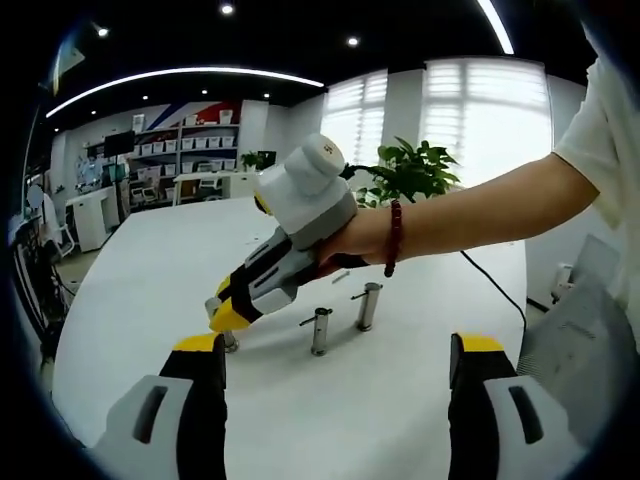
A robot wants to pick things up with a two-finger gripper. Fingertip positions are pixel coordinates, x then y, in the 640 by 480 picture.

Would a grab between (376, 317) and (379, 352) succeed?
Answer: No

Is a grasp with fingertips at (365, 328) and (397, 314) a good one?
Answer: No

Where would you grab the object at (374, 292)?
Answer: [[342, 310], [390, 302]]

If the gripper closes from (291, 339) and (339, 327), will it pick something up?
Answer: Yes

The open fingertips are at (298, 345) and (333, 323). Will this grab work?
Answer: Yes

